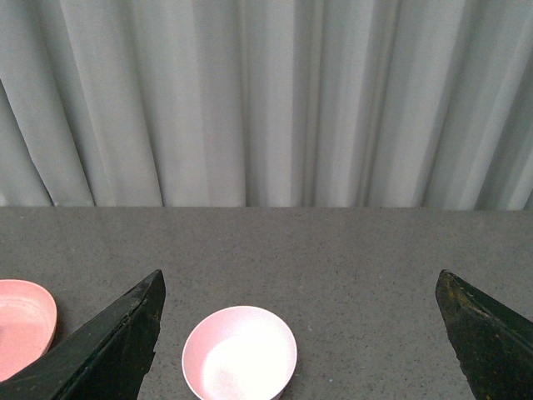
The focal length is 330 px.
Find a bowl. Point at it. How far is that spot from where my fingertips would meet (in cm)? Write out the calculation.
Where the fingertips would meet: pixel (292, 278), depth ≈ 10.0 cm
Bowl: pixel (240, 352), depth ≈ 39.9 cm
Forward = object depth − fingertip depth = 39.9 − 10.0 = 29.9 cm
Right of the fingertips ≈ -4.0 cm
Down from the fingertips ≈ 15.7 cm
Distance = √(forward² + right² + down²) = √(29.9² + (-4.0)² + 15.7²) = 34.0 cm
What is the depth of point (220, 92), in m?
0.563
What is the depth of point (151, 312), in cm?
8.8
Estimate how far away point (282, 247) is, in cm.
56.8
